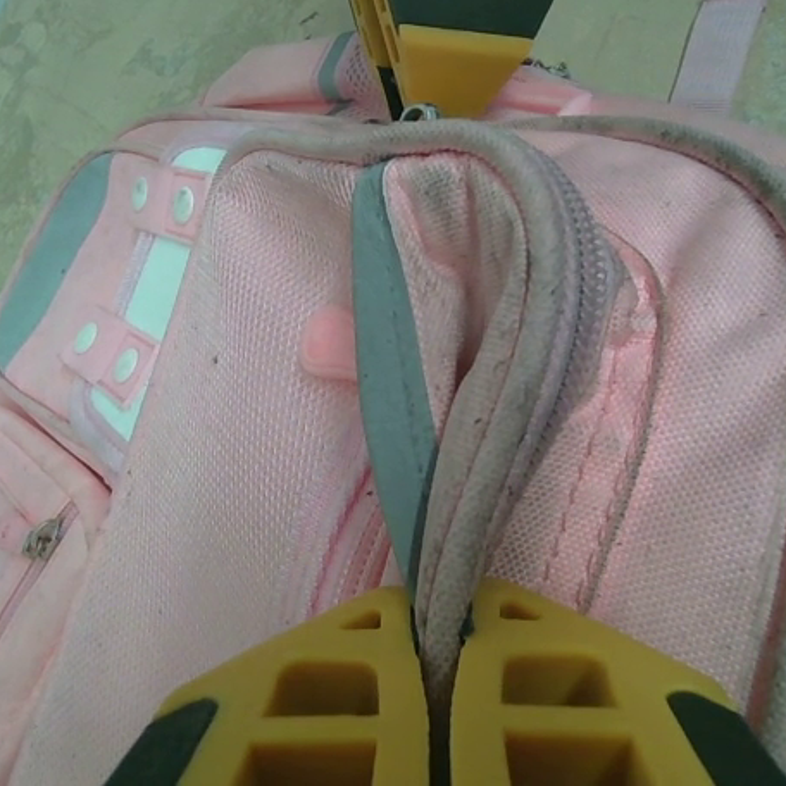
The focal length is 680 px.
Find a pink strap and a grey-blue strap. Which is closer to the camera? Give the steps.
Pink strap: at (733, 6), depth ≈ 30.0 cm
Grey-blue strap: at (399, 431), depth ≈ 9.7 cm
Depths: 9.7 < 30.0
Closer to the camera: grey-blue strap
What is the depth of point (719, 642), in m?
0.091
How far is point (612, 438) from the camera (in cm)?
10.3
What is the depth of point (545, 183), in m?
0.098
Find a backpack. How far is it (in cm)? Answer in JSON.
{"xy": [652, 350], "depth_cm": 10.8}
